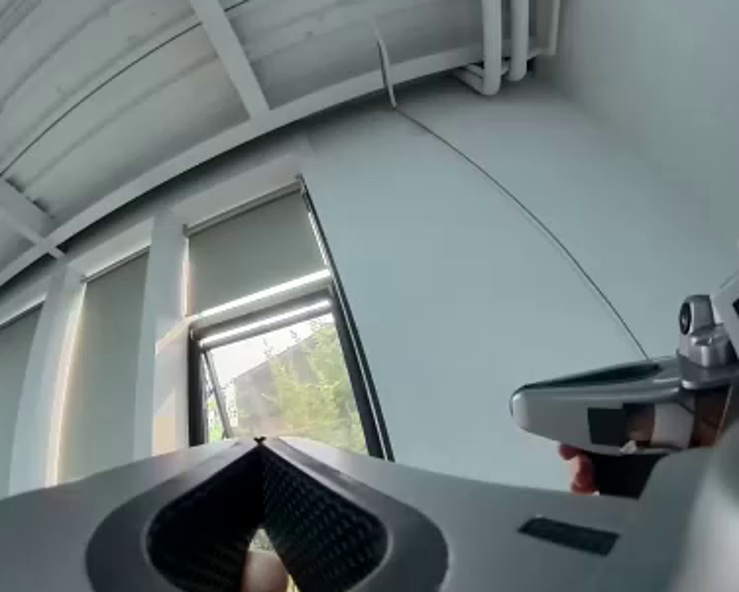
**Question:** Guess how far pixel (394,79) is from the lens. Use inches. No need to be exact.
**Answer:** ~52 in

**Question:** Estimate the distance from the camera to pixel (372,349). Use inches. No need to be exact.
**Answer:** ~34 in

**Question:** In this picture, how far from the camera is pixel (350,211)? Use inches. No need to be exact.
**Answer:** ~44 in

**Question:** Let me know how far beyond pixel (166,99) pixel (478,89) sits along the viewing direction. Use inches. No need to be exact.
**Answer:** ~13 in

**Question:** Pixel (28,443) and pixel (478,89): distance? Use inches. No need to be exact.
**Answer:** ~115 in

**Question:** Guess how far pixel (221,270) is from the lens. Use inches. No need to be exact.
**Answer:** ~51 in

**Question:** Give me the depth of pixel (28,443). Use inches. No need to be exact.
**Answer:** ~29 in

